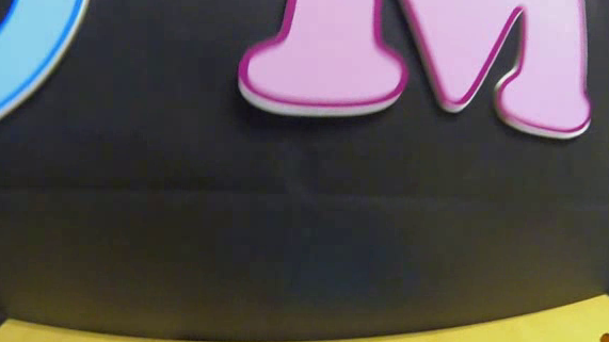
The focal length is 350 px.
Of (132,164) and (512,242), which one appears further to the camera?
(512,242)

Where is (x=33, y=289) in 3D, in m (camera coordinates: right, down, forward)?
(-0.314, 0.134, 0.276)

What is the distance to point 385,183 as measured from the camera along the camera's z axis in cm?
26.0

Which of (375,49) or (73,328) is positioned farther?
(73,328)

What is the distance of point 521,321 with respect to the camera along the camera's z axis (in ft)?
1.210

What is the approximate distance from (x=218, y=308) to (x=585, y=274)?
1.623ft

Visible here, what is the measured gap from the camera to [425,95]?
239 millimetres

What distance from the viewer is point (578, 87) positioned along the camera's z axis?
247 mm

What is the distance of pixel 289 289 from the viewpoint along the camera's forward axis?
0.989 feet

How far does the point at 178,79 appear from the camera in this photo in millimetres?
215

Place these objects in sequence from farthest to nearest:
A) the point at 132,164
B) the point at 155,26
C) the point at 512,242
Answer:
1. the point at 512,242
2. the point at 132,164
3. the point at 155,26

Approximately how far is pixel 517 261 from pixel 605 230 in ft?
0.538

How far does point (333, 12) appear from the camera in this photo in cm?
21.2

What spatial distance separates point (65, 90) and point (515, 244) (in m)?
0.438

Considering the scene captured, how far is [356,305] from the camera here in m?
0.320

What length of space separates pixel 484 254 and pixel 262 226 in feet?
0.734

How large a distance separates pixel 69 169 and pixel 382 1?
0.271 m

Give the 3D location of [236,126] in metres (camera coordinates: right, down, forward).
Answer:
(-0.047, -0.036, 0.231)

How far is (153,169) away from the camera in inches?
9.20

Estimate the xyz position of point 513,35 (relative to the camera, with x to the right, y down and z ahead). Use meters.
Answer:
(0.171, -0.139, 0.229)

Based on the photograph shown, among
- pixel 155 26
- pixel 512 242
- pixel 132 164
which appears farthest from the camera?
pixel 512 242

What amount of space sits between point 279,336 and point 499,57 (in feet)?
1.262

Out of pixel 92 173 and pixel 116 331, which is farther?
pixel 116 331
